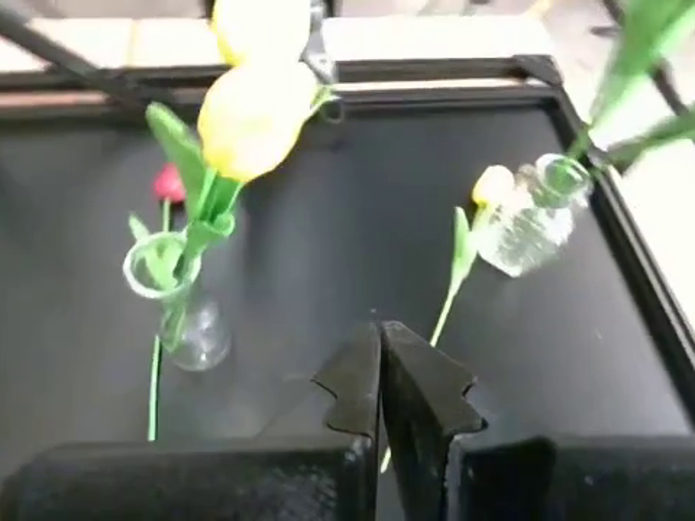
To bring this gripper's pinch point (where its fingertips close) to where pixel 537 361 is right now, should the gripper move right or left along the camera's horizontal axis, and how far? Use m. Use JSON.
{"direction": "right", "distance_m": 0.169}

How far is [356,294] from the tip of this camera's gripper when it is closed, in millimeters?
347

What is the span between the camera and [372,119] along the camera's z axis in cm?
56.9

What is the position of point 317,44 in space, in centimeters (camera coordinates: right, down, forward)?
(-3.7, -27.2, 58.7)

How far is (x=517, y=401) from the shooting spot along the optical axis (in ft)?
1.377

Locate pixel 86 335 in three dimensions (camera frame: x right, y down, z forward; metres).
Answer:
(-0.232, 0.066, 0.411)

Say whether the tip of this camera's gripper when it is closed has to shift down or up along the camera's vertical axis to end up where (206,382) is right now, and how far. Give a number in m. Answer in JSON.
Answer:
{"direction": "down", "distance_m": 0.087}

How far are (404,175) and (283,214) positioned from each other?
0.146 meters

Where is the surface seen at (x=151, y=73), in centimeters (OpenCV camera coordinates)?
(-23.1, -22.1, 54.7)

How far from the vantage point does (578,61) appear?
203.9 cm

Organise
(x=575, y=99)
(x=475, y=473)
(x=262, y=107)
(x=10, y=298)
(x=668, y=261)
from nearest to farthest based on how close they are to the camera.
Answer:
(x=475, y=473) < (x=262, y=107) < (x=10, y=298) < (x=668, y=261) < (x=575, y=99)

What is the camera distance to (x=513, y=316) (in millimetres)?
460

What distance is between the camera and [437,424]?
0.209 feet

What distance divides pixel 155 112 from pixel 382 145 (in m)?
0.385

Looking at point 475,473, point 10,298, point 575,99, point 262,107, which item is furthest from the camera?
point 575,99

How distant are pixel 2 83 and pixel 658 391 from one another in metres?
0.756

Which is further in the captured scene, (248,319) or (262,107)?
(248,319)

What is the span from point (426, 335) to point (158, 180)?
1.022 ft

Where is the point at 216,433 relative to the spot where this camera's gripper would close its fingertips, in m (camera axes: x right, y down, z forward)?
(-0.117, 0.124, 0.274)

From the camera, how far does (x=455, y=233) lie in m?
0.499

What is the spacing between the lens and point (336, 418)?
0.062 meters

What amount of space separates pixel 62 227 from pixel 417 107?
420mm

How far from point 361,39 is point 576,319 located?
44.3 centimetres

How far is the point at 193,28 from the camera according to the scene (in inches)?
24.21

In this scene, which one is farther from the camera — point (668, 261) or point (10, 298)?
point (668, 261)

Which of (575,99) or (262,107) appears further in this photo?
(575,99)

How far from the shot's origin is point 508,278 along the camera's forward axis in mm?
481
